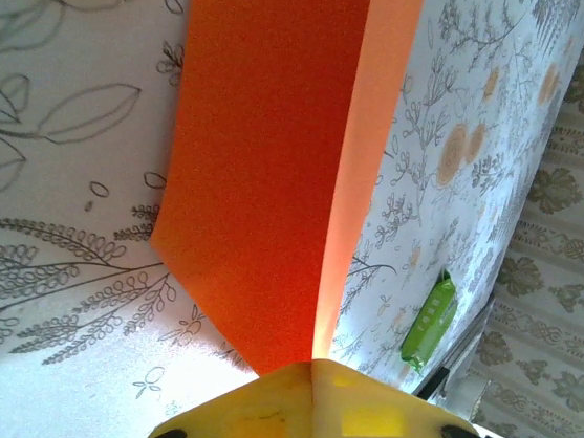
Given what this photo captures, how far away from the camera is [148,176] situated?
0.094 meters

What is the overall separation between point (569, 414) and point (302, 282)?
738 millimetres

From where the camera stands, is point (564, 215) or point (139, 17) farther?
point (564, 215)

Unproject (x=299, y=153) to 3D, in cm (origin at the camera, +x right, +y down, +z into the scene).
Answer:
(0.1, -1.2, 7.4)

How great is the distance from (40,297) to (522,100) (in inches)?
14.43

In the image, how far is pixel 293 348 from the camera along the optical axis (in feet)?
0.283

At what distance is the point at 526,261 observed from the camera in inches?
23.68

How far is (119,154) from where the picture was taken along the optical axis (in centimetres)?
8.6

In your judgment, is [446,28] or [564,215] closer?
[446,28]

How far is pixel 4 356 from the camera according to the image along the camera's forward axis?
0.270 feet

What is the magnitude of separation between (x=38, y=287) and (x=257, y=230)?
4.6 centimetres

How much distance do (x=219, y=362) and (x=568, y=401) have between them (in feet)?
2.262

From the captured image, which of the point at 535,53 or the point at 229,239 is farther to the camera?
the point at 535,53

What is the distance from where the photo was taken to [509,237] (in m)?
0.536

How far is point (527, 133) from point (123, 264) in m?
0.415

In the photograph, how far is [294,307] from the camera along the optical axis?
0.082 m

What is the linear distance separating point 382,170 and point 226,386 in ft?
0.359

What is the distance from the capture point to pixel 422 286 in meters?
0.296

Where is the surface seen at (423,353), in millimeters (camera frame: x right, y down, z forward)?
(104, 107, 316)

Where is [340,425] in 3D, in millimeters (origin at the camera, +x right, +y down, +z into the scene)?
(8, 33, 64)

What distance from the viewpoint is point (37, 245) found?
80 millimetres

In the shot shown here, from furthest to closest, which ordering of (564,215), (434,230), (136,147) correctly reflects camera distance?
(564,215) → (434,230) → (136,147)

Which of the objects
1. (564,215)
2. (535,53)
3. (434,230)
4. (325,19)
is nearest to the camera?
(325,19)
